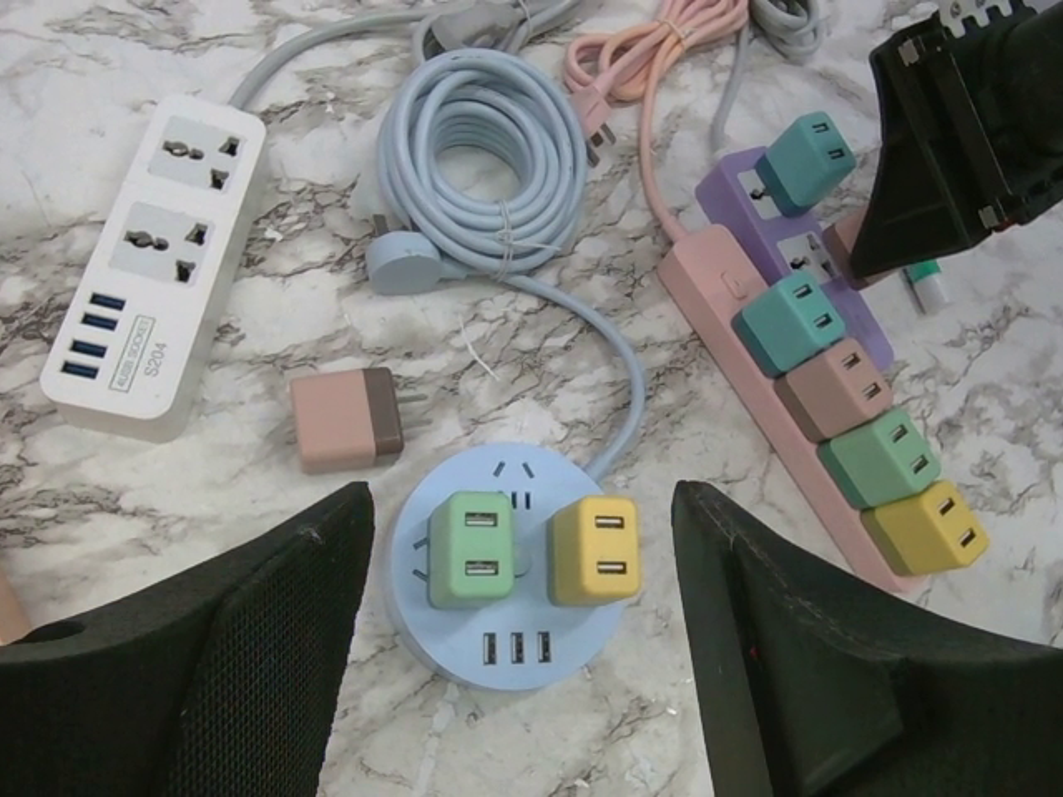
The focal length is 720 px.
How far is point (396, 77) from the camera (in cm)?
41.3
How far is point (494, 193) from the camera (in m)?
0.408
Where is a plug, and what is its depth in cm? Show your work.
Location: (593, 523)
Edges: (595, 495), (595, 605)
Apparent size = 605 − 495 = 110 px
True size ≈ 4.2 cm
Distance = focal length × true size / apparent size = 720 × 4.2 / 110 = 27.5 cm
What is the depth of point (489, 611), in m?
0.304
